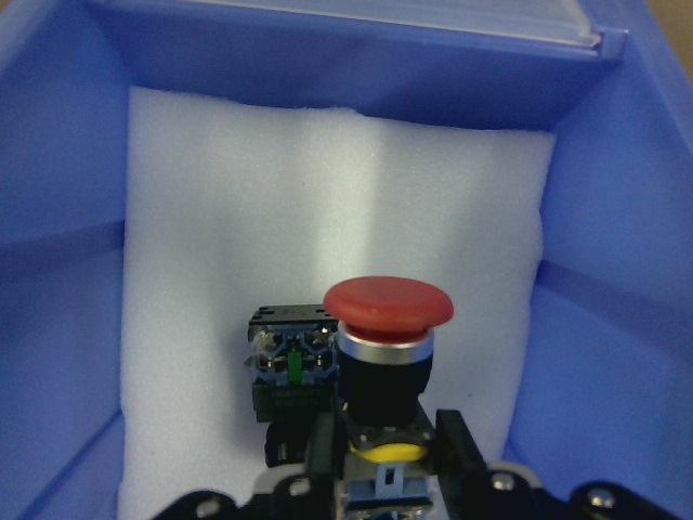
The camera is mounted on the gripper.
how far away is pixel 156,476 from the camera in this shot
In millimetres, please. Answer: 223 millimeters
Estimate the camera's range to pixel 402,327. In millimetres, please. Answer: 145 millimeters
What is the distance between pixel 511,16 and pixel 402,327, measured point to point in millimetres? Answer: 113 millimeters
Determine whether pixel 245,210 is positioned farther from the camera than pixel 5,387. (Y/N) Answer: Y
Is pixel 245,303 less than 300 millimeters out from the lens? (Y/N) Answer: Y
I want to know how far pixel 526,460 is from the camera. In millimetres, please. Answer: 216 millimeters
